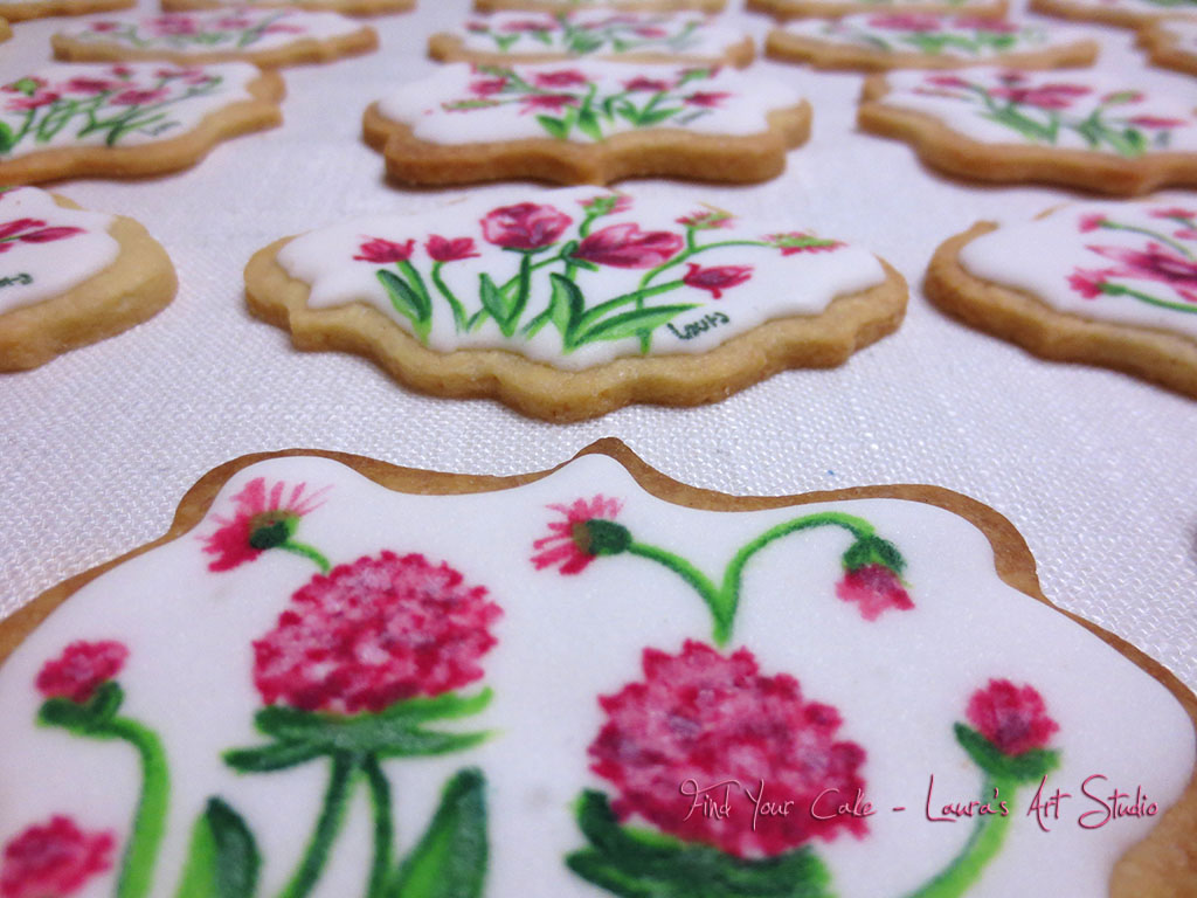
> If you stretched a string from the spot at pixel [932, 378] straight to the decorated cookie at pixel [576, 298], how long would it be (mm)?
around 52 millimetres
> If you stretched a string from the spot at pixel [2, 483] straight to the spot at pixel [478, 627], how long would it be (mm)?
around 69 millimetres
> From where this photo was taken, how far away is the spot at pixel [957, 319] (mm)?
around 197 millimetres
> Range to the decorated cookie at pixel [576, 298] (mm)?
around 181 millimetres
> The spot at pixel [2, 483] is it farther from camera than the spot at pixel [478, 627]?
yes
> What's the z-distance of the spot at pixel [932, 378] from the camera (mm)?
around 185 millimetres
